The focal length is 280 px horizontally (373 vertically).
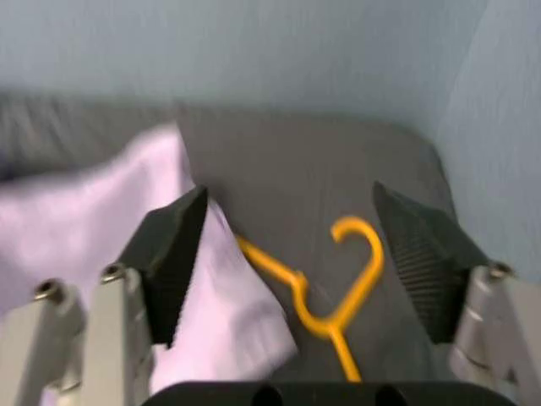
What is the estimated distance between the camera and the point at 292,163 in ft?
1.363

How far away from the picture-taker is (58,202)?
11.17 inches

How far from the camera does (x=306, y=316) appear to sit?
0.298 metres

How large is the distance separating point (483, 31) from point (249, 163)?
1.016 ft

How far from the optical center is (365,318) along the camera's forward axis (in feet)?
1.000

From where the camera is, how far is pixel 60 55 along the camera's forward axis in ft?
1.746

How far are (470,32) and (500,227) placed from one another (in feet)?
0.612

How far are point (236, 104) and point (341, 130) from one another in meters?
0.192

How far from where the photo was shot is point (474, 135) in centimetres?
31.2

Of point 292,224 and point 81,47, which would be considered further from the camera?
point 81,47

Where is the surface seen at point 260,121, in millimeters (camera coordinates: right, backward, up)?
(-12, -464, 104)

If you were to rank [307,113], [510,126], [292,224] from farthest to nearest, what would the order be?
[307,113] → [292,224] → [510,126]

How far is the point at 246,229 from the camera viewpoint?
1.194 ft

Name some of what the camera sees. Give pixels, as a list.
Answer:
- shirt (212,280)
- hanger (359,293)

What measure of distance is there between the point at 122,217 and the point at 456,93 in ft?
1.386

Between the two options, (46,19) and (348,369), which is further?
(46,19)

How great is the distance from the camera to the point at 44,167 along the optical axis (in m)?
0.448

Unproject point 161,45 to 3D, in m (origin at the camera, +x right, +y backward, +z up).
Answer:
(-0.183, -0.469, 0.204)
